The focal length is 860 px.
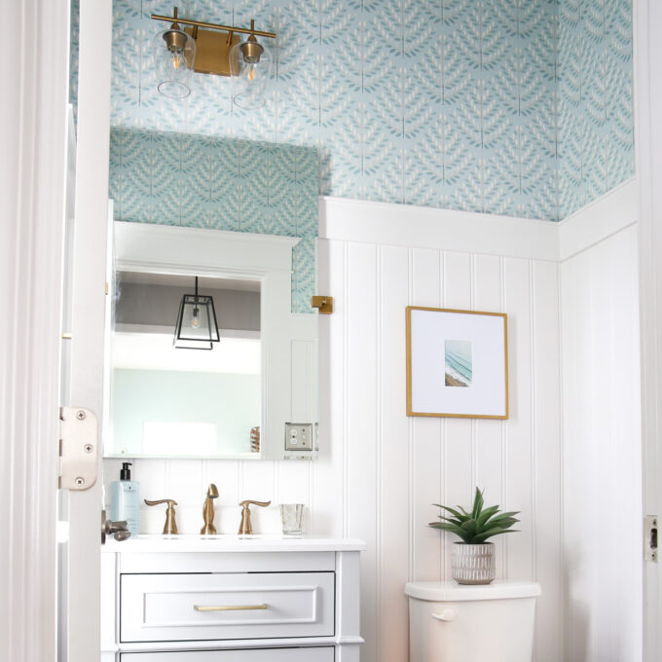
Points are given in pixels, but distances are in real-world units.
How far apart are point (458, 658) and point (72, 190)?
169 cm

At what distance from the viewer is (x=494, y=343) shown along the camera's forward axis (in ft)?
9.55

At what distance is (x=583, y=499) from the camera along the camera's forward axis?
2.79 metres

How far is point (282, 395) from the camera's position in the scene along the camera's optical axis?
265 cm

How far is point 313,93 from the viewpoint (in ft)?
9.49

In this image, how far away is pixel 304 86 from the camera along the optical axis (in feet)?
9.46

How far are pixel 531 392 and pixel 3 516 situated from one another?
2297 millimetres

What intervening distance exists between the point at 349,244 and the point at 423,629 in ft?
4.00

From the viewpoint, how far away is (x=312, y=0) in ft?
9.59

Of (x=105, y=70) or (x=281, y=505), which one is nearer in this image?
(x=105, y=70)

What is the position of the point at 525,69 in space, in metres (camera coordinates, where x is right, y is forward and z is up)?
(0.70, 3.11, 0.94)

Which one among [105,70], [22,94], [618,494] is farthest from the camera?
[618,494]

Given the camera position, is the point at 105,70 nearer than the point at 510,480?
Yes

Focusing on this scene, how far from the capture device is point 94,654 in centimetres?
106

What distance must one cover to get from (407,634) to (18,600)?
79.2 inches

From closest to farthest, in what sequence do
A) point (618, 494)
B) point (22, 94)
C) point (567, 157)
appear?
point (22, 94) < point (618, 494) < point (567, 157)

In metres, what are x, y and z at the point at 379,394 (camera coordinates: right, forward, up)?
(0.16, 2.79, -0.21)

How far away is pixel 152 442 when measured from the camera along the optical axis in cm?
255

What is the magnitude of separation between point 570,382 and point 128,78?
5.80 feet

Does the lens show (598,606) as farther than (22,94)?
Yes

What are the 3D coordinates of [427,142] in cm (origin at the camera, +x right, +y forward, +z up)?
(34, 298, 65)

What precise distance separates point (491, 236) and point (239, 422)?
109cm

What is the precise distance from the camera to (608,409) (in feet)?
8.74
